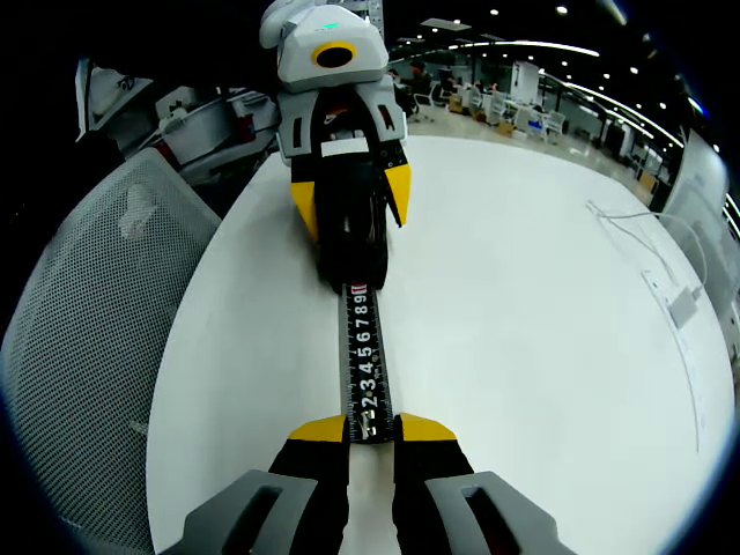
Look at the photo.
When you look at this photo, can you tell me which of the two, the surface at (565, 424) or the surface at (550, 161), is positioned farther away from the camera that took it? the surface at (550, 161)
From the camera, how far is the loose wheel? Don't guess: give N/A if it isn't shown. N/A
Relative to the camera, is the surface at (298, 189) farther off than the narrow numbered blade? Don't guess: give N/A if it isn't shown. yep
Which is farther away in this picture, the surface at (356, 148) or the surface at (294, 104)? the surface at (356, 148)
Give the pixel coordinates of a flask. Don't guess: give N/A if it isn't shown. N/A
